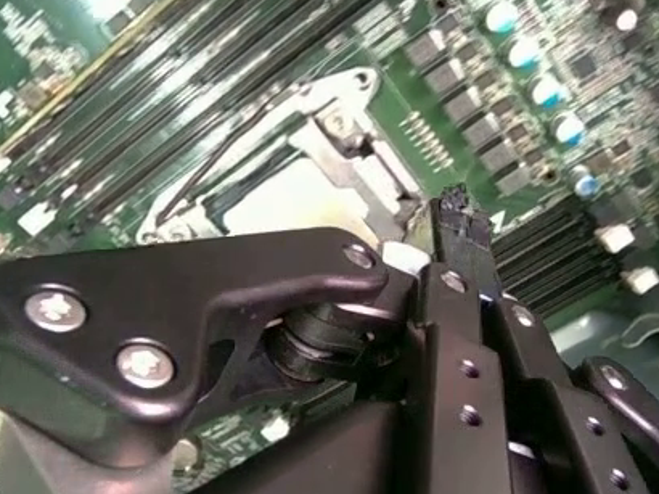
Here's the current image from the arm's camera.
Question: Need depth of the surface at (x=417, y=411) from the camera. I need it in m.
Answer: It's 0.082 metres away.

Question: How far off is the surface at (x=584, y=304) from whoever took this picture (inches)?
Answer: I'd estimate 8.9 inches.

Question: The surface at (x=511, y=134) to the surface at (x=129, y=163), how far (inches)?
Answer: It comes to 4.9 inches.

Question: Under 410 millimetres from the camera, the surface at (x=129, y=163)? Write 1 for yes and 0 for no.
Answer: 1

